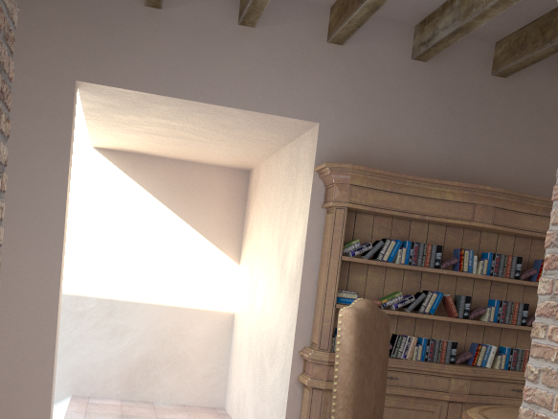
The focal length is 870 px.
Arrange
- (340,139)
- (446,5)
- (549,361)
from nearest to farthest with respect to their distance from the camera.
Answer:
(549,361) → (446,5) → (340,139)

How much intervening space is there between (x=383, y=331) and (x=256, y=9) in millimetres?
1913

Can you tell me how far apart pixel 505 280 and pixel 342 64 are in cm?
165

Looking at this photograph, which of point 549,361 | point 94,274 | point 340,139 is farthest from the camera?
point 94,274

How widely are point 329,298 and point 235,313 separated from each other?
3.13 m

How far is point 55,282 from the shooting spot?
5189 mm

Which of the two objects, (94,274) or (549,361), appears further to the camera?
(94,274)

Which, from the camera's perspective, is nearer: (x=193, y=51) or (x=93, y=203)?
(x=193, y=51)

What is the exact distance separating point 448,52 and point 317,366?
212cm

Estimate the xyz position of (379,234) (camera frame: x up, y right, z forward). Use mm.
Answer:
(-155, 627, 5505)

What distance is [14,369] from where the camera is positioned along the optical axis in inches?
201

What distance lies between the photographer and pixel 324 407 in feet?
16.7

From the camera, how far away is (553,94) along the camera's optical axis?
581 centimetres

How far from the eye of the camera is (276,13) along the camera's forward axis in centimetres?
551

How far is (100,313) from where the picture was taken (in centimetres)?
808

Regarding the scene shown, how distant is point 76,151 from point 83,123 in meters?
0.25

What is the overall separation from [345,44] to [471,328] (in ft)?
6.26

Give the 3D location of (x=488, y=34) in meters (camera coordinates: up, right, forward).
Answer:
(1.04, 1.29, 5.62)

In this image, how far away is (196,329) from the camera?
8.22m

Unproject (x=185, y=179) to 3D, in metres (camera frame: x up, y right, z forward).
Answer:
(0.25, -0.85, 8.29)

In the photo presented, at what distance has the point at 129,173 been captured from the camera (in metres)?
8.21

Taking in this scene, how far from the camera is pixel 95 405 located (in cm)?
758

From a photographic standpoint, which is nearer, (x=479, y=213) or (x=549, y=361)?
(x=549, y=361)
